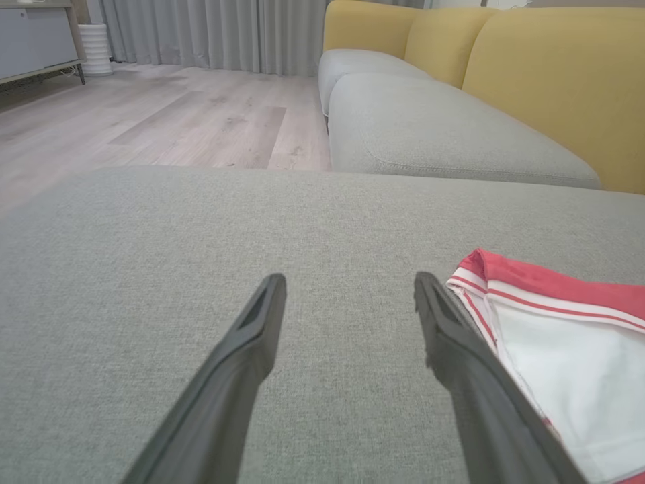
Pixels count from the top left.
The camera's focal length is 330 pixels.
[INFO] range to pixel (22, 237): 12.2in
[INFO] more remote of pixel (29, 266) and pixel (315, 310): pixel (29, 266)
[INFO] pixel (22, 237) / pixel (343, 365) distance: 12.5in
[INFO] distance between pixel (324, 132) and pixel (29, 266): 69.7in
